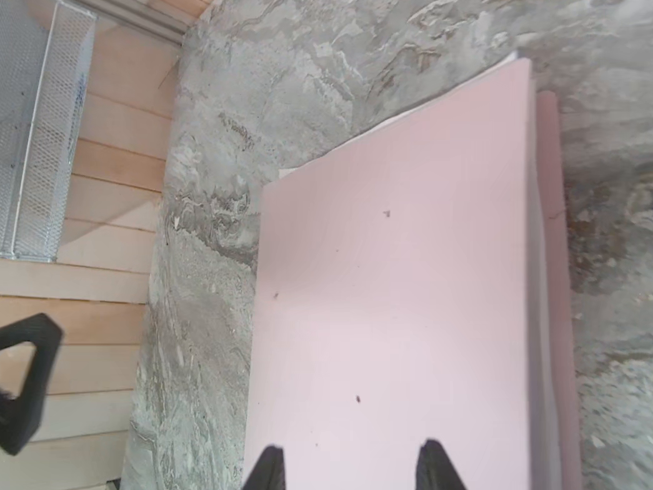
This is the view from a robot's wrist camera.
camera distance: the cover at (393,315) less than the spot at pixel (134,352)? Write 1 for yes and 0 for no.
1
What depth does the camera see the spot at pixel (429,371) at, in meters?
It's 0.183 m away.
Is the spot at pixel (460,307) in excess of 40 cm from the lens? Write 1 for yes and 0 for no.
0
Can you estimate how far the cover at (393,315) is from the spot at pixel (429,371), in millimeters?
Close to 31 mm.
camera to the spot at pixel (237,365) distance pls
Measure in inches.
Its depth is about 15.6 in.
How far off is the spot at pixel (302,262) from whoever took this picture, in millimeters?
I'd say 279 mm.
